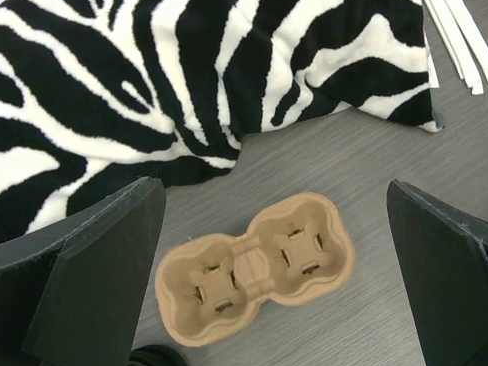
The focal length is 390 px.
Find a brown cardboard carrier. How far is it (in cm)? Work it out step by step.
Pixel: (293, 257)
Endpoints: (160, 310), (345, 229)
Size in the image = √((345 − 160)² + (310 − 229)²) = 202 px
Physical size ≈ 21.3 cm
Distance from the camera = focal length × physical size ÷ size in the image = 390 × 21.3 ÷ 202 = 41.1 cm
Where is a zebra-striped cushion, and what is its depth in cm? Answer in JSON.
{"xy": [210, 21], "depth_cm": 40.3}
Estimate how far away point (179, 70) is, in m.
0.419
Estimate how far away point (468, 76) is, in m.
0.507
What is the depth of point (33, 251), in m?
0.078
